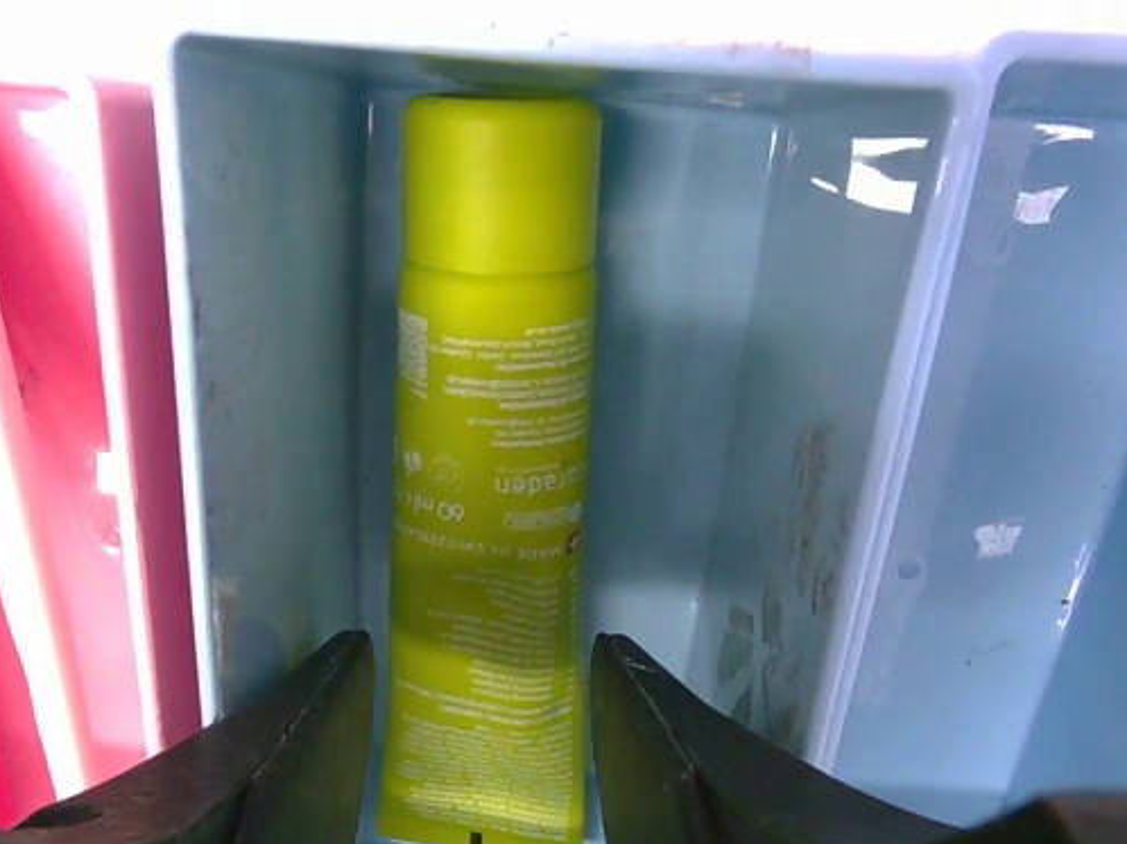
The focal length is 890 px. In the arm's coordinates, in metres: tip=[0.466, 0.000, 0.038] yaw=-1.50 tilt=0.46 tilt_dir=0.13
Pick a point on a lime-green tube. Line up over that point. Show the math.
Lime-green tube: at (496, 281)
Where the gripper would land: (478, 644)
Error right in the picture ≈ 0.003 m
Error up in the picture ≈ 0.060 m
Picture right, in the arm's axes = (cos(yaw), sin(yaw)) = (cos(-1.50), sin(-1.50)) = (0.071, -0.997)
Picture up, in the arm's axes = (-sin(yaw), cos(yaw)) = (0.997, 0.071)
Move = error right × picture right + error up × picture up = 0.003 × (0.071, -0.997) + 0.060 × (0.997, 0.071) = (0.060, 0.001) m
Goal = tip + move = (0.466, 0.000) + (0.060, 0.001) = (0.526, 0.001) m
Length of the move = √(0.060² + 0.001²) = 0.060 m
Lined up before moving (within 0.02 m)? 0.060 ≥ 0.02, so no
